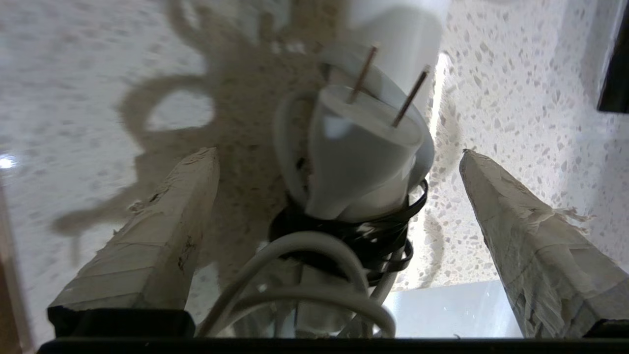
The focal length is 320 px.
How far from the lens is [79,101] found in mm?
131

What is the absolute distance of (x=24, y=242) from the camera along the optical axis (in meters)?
0.140

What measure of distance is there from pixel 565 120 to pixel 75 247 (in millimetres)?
273

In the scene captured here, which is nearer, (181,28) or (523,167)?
(181,28)

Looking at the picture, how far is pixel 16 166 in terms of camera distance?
0.438 ft

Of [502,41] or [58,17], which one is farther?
[502,41]

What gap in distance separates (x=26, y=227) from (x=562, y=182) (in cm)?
29.1

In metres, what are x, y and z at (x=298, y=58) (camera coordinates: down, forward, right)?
(-0.055, 0.147, -0.008)

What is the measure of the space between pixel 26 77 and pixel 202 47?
0.222 feet

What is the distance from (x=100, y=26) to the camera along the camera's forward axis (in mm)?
126

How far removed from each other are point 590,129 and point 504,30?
0.089 m

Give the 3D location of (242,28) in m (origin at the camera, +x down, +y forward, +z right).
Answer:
(-0.067, 0.144, -0.033)

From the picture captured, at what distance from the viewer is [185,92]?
144mm

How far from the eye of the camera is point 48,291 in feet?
0.476

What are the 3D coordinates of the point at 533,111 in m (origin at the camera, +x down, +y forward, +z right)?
(-0.039, 0.186, 0.127)

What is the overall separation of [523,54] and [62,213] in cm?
24.5

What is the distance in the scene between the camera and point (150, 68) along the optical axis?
13.7 cm

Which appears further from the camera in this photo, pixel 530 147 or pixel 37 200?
pixel 530 147

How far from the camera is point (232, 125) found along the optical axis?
14.8 centimetres

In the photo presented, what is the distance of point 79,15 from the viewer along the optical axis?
0.407ft

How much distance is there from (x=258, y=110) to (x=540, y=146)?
0.552 feet
